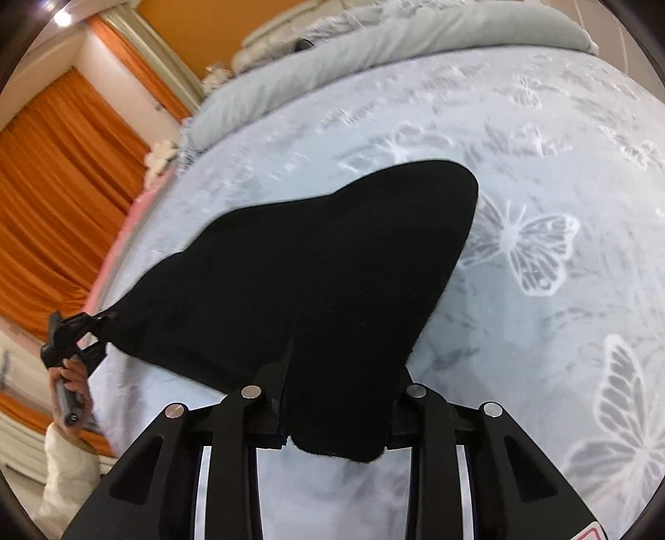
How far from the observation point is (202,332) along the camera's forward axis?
0.242 m

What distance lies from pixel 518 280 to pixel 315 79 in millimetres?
859

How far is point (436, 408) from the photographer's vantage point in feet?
0.226

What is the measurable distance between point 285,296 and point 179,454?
0.168 m

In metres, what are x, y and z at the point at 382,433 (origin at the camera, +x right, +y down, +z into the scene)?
(0.015, 0.049, 0.071)

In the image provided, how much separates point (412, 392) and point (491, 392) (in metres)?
0.077

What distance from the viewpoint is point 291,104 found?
2.267ft

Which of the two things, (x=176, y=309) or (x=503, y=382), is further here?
(x=176, y=309)

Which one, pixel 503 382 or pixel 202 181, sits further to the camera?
pixel 202 181

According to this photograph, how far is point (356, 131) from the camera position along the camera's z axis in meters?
0.350

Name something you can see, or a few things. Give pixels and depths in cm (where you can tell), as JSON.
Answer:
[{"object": "black pants", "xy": [316, 266]}, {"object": "butterfly-print bedspread", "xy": [540, 175], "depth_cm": 16.2}, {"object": "rolled grey duvet", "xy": [374, 54]}]

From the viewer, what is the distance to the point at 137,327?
0.999 feet

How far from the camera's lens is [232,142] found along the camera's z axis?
76.5 cm

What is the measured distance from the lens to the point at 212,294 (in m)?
0.262

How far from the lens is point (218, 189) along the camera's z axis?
0.514 m

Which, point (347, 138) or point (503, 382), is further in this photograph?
point (347, 138)

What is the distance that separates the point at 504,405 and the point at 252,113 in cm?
107.9

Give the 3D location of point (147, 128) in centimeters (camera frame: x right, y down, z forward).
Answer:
(-169.3, -137.6, 157.2)
